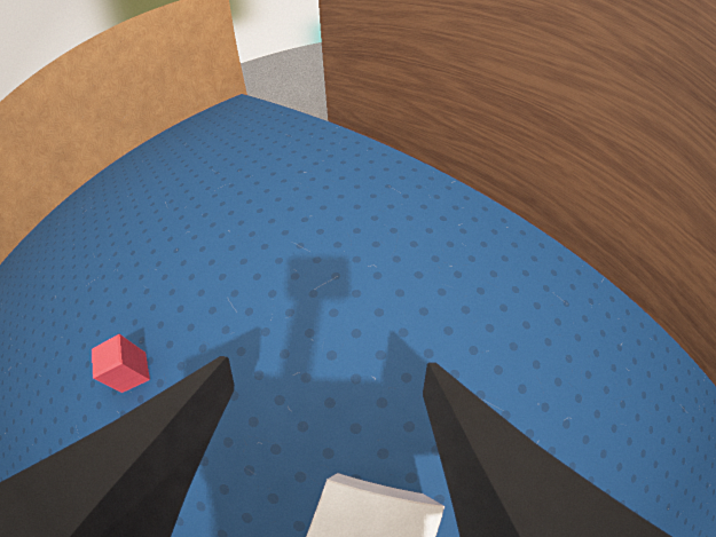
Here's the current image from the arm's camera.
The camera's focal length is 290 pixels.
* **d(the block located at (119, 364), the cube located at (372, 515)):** 16.7cm.
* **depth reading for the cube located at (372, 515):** 8.3cm.
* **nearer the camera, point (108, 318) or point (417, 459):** Point (417, 459).
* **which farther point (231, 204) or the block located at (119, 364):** Point (231, 204).
